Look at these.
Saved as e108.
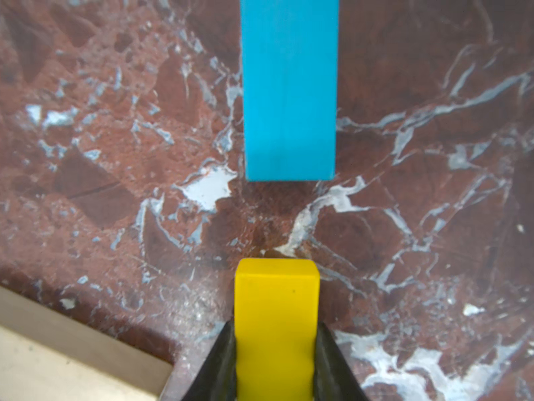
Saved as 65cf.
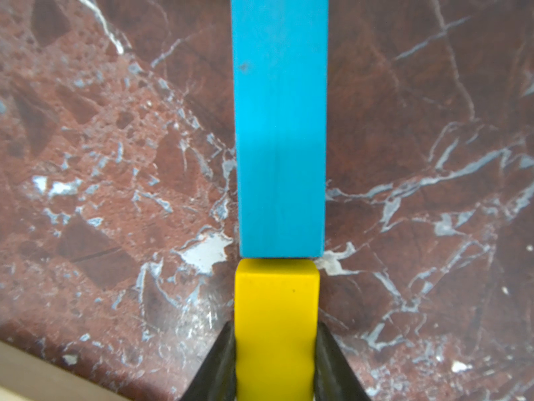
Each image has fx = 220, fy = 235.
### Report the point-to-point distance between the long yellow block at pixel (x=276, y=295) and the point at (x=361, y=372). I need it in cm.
5.8 cm.

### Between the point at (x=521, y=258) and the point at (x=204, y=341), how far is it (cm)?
13.7 cm.

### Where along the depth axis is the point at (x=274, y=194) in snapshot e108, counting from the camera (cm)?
8.9 cm.

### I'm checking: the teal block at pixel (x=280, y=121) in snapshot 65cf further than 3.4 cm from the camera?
Yes.

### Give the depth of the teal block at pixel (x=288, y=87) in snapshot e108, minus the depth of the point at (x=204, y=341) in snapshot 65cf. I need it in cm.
-3.0 cm.

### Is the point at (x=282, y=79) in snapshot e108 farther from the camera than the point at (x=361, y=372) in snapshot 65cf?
No.

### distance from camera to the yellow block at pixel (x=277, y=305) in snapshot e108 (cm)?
8.0 cm.

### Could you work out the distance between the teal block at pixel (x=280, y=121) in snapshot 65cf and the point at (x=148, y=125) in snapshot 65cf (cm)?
5.3 cm.

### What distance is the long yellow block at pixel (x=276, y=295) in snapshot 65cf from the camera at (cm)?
7.9 cm.

